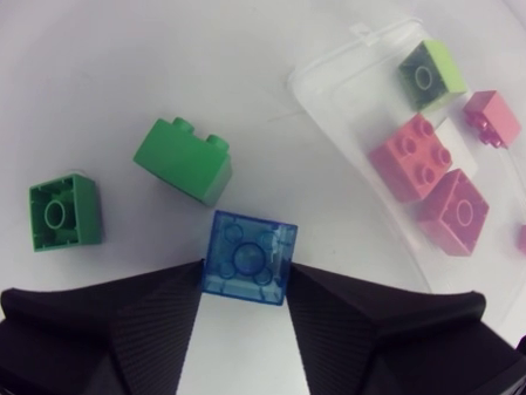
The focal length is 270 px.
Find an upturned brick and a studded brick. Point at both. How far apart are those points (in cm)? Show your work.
Upturned brick: at (61, 213), depth ~ 10.5 cm
Studded brick: at (185, 158), depth ~ 9.2 cm
Gap in the image plane ~ 7.0 cm
Depth gap = 10.5 - 9.2 = 1.3 cm
Straight-line distance = sqrt(gap in the image plane**2 + depth gap**2) = sqrt(7.0**2 + 1.3**2) = 7.1 cm
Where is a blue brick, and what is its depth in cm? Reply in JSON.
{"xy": [250, 257], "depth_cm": 11.4}
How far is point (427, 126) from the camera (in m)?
0.104
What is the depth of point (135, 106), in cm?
12.7
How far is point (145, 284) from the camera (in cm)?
8.1
